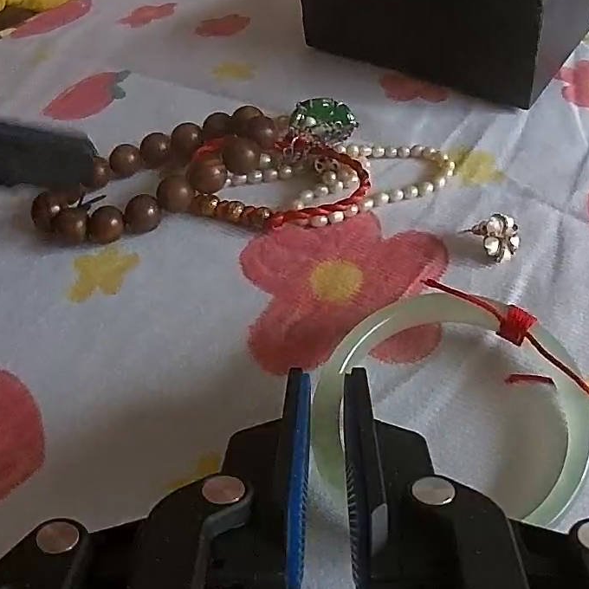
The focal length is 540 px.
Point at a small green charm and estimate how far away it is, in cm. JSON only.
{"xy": [321, 117], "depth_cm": 21.5}
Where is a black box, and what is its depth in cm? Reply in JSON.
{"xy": [481, 8], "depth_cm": 19.9}
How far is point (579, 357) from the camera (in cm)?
13.9
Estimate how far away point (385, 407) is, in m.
0.135
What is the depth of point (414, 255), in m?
0.170
